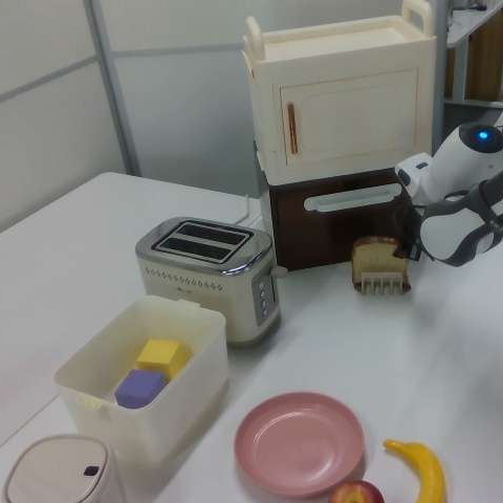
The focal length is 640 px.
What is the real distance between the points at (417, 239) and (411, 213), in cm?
5.7
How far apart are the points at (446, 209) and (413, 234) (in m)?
0.241
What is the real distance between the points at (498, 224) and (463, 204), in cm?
5.6
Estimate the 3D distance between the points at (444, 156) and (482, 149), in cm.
6.1
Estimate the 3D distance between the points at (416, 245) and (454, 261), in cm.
21.7
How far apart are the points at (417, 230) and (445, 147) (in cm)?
19.0
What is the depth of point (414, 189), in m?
1.058
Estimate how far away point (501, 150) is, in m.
0.926
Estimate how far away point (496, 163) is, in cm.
92.3
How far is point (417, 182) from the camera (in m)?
1.050
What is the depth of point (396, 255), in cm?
123.2
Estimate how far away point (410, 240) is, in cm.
114.6
